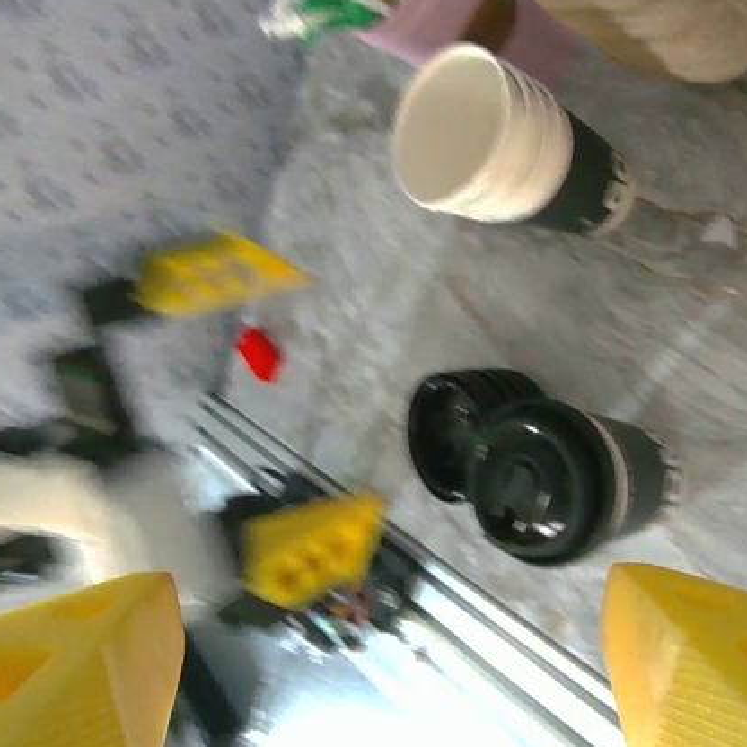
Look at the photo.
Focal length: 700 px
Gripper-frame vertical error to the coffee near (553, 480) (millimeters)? down: 145
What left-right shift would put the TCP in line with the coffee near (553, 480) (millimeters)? right: 85
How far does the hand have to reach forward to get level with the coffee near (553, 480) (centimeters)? 21.9
